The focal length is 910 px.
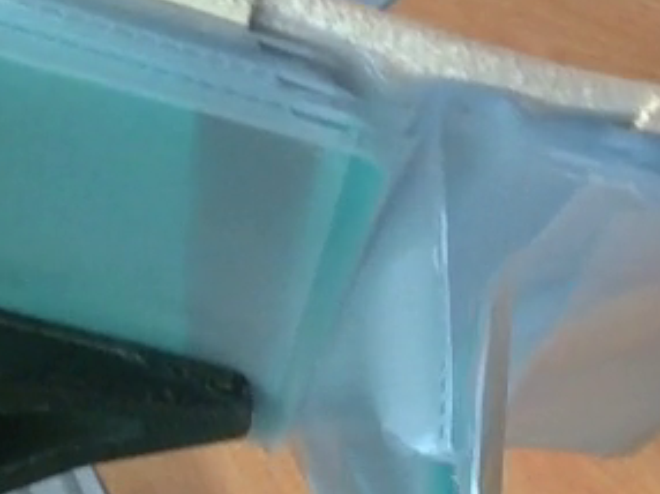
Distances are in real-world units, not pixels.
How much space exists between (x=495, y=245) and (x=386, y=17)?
1.17 inches

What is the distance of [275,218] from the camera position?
116 mm

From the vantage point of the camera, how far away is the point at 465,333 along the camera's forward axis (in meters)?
0.113

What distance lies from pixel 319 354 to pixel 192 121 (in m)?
0.048

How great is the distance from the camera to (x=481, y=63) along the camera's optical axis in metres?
0.095

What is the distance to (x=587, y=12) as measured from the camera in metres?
0.484

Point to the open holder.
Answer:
(615, 218)

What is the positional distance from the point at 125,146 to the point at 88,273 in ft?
0.091

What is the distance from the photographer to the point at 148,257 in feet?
0.411

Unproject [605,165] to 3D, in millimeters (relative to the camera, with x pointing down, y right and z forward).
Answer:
(-9, 31, 99)

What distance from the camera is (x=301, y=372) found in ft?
0.475

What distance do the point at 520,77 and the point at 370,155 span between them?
0.020 metres

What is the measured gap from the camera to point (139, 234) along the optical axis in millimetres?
122

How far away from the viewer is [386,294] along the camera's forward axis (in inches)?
4.75

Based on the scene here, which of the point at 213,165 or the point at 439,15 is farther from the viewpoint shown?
the point at 439,15

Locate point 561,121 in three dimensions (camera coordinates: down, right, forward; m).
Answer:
(-0.013, 0.025, 0.096)
